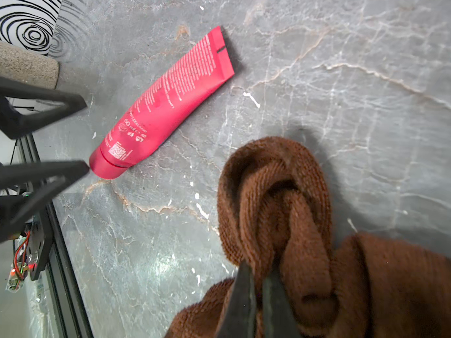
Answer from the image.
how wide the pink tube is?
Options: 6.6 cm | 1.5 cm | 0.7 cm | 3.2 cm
3.2 cm
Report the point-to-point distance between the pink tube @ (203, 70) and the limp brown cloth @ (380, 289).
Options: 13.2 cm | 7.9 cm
13.2 cm
